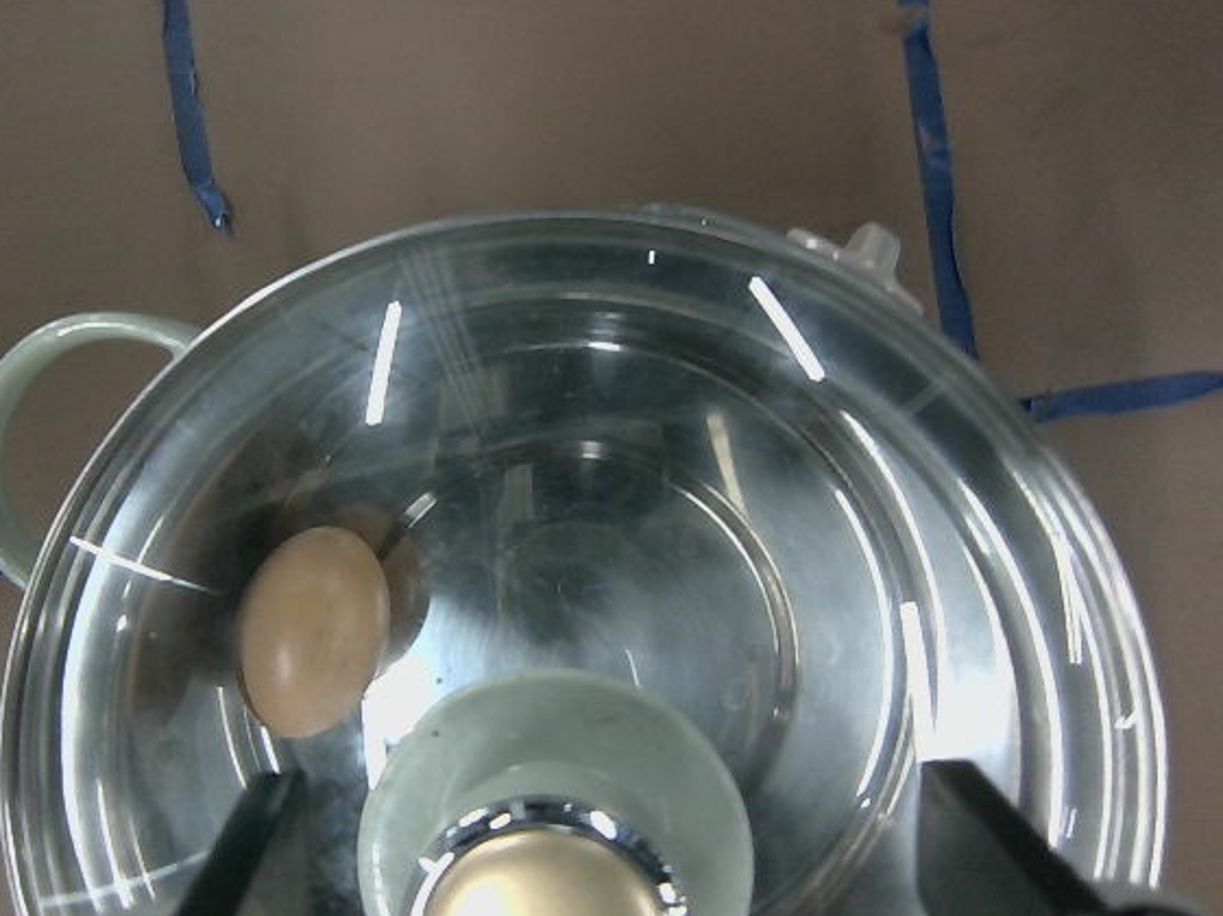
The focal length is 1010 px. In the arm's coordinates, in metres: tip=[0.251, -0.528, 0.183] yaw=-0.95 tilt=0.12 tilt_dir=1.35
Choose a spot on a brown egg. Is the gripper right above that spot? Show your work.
Brown egg: at (315, 613)
Going straight down, the gripper lands at: (606, 795)
Offset right in the picture ≈ -0.081 m
Offset up in the picture ≈ 0.007 m
Picture right, in the arm's axes = (cos(yaw), sin(yaw)) = (cos(-0.95), sin(-0.95)) = (0.582, -0.813)
Picture up, in the arm's axes = (-sin(yaw), cos(yaw)) = (0.813, 0.582)
Move = offset right × picture right + offset up × picture up = -0.081 × (0.582, -0.813) + 0.007 × (0.813, 0.582) = (-0.041, 0.070) m
Target = tip + move = (0.251, -0.528) + (-0.041, 0.070) = (0.210, -0.458) m
Length of the move = √((-0.041)² + 0.070²) = 0.081 m
Lined up (within 0.02 m)? 0.081 ≥ 0.02, so no
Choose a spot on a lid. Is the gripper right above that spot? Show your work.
Lid: at (652, 450)
Going straight down, the gripper lands at: (606, 795)
Offset right in the picture ≈ 0.012 m
Offset up in the picture ≈ 0.050 m
Picture right, in the arm's axes = (cos(yaw), sin(yaw)) = (cos(-0.95), sin(-0.95)) = (0.582, -0.813)
Picture up, in the arm's axes = (-sin(yaw), cos(yaw)) = (0.813, 0.582)
Move = offset right × picture right + offset up × picture up = 0.012 × (0.582, -0.813) + 0.050 × (0.813, 0.582) = (0.048, 0.019) m
Target = tip + move = (0.251, -0.528) + (0.048, 0.019) = (0.299, -0.509) m
Length of the move = √(0.048² + 0.019²) = 0.052 m
Lined up (within 0.02 m)? 0.052 ≥ 0.02, so no
